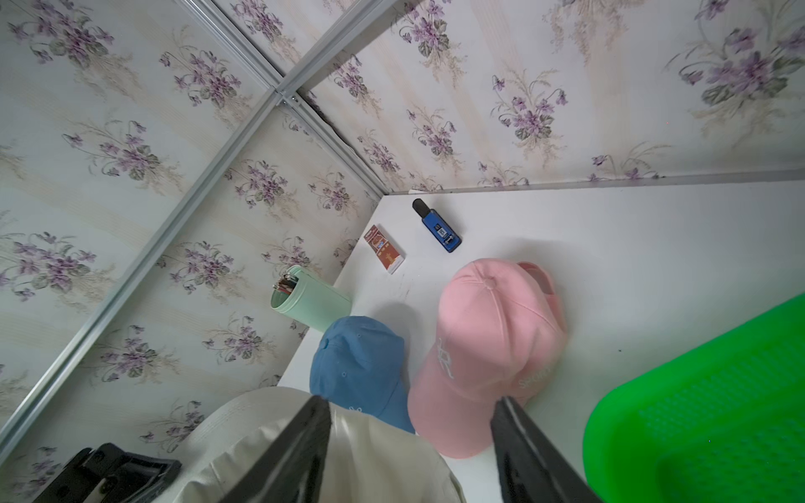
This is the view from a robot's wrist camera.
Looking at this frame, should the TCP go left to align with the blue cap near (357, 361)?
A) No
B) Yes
B)
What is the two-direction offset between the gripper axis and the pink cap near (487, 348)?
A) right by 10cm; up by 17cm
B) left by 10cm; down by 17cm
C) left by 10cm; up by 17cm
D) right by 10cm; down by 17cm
D)
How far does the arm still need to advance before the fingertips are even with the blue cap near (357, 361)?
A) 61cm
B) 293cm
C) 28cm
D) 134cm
C)
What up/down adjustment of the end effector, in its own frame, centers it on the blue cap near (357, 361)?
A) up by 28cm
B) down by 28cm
B)
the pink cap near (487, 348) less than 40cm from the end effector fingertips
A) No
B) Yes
B)
